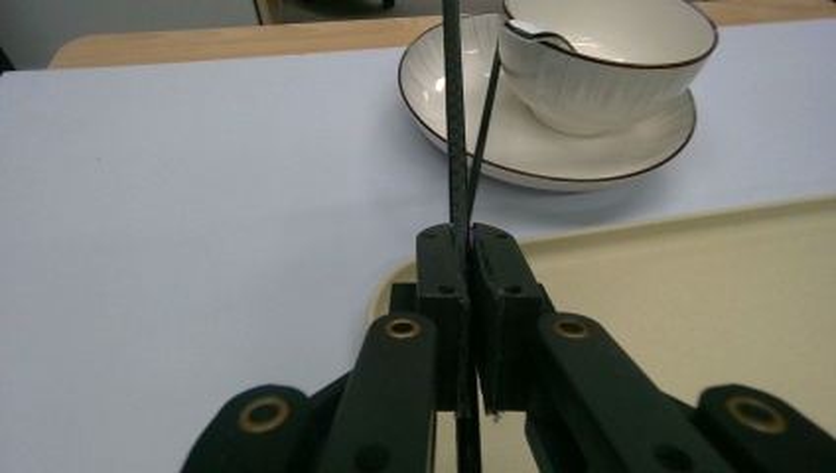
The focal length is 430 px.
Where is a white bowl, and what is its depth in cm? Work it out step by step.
Location: (610, 67)
Edges: (503, 67), (700, 67)
Size in the image = 700 - 503 = 197 px
Physical size: about 9.7 cm
Distance from the camera = focal length * physical size / size in the image = 430 * 9.7 / 197 = 21.2 cm
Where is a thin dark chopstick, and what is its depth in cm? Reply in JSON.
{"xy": [454, 119], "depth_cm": 11.8}
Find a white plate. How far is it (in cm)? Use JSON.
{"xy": [551, 164], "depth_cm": 25.0}
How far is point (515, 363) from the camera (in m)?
0.079
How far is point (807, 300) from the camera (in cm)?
20.6
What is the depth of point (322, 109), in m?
0.290
